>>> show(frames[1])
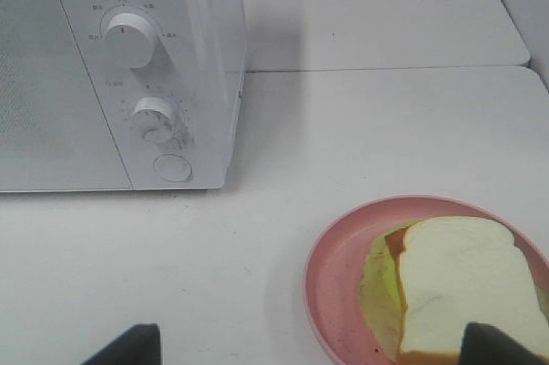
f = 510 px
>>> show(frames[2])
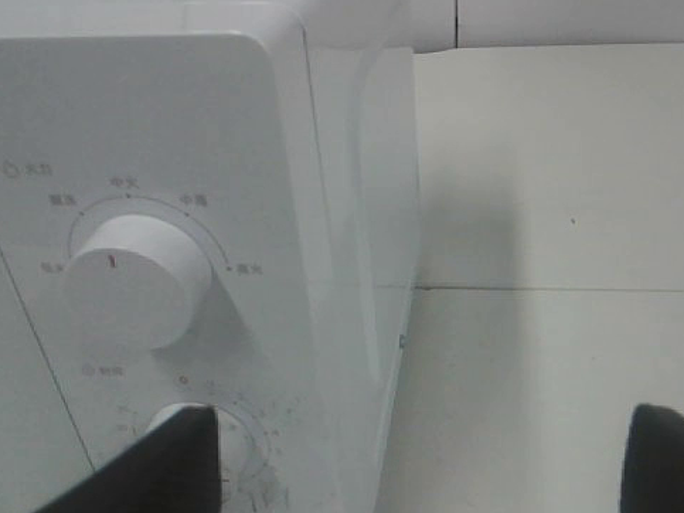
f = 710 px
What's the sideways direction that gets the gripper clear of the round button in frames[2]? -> right
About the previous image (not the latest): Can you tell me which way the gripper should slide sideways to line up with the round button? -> left
